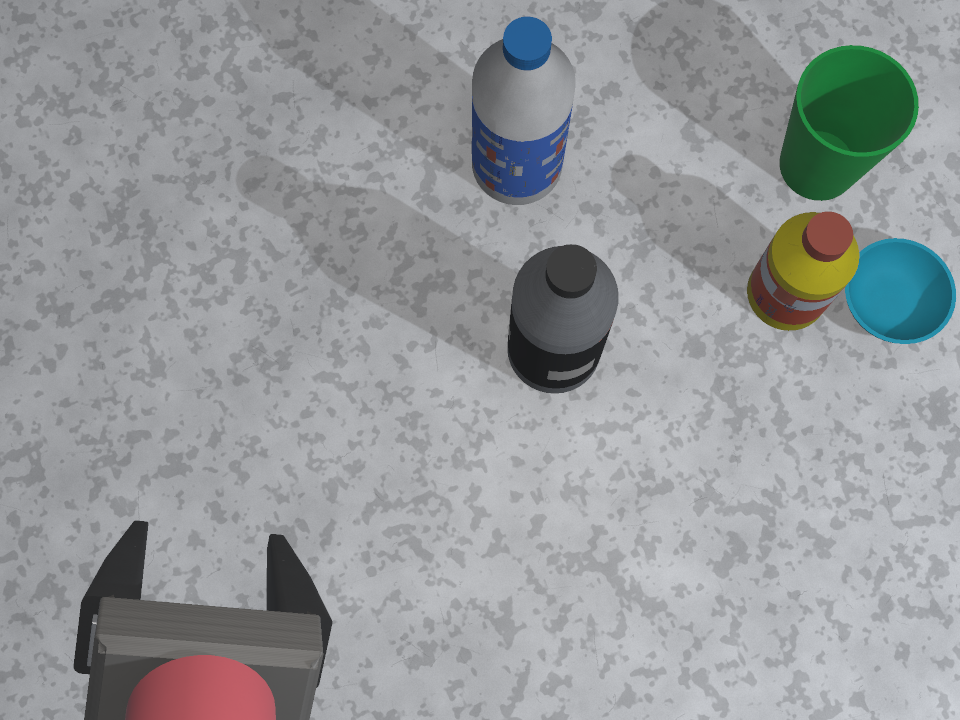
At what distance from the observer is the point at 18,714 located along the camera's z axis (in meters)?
0.896

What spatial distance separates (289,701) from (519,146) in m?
0.474

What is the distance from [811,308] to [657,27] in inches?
10.44

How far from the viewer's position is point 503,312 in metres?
0.973

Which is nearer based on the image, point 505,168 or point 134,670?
point 134,670

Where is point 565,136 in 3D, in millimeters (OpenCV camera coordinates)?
(59, -154, 925)

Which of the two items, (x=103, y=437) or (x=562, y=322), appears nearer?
(x=562, y=322)

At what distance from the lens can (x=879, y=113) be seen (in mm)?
951

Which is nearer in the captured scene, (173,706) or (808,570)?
(173,706)

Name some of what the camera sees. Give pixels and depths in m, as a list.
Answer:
- cup (848,117): 0.982 m
- bottle (521,113): 0.861 m

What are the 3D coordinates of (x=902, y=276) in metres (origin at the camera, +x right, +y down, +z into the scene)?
(0.308, -0.061, 0.978)

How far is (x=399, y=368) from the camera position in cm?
96.2

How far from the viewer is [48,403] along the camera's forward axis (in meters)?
0.953

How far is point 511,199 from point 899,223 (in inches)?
11.34

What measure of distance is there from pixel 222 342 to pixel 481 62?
10.85 inches

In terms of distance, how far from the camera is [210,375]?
0.959 m

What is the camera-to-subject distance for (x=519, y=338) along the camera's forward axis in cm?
87.7

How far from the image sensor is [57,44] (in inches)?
40.46
